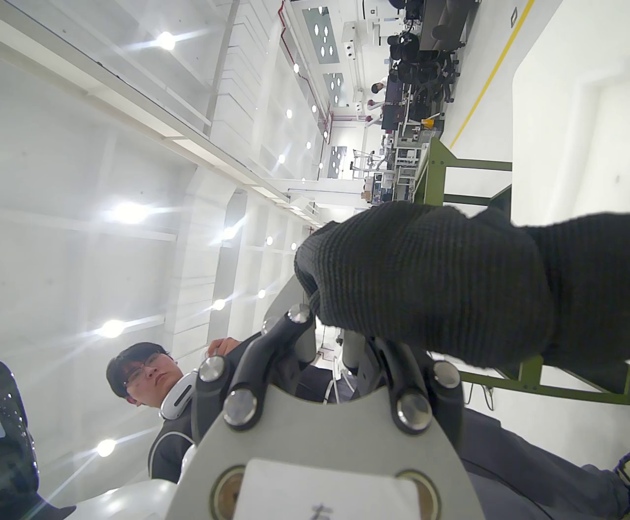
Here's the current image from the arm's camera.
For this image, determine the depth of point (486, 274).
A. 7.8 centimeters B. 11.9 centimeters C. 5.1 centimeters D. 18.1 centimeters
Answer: A
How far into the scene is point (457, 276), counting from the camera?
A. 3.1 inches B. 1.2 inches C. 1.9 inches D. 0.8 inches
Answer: A
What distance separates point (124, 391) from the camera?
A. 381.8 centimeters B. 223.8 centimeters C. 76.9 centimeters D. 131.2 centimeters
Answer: C
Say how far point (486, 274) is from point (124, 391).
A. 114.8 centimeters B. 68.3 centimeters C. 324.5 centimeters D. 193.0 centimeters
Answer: A
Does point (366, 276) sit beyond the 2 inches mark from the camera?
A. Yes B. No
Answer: A
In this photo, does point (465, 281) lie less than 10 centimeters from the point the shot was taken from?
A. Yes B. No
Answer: A
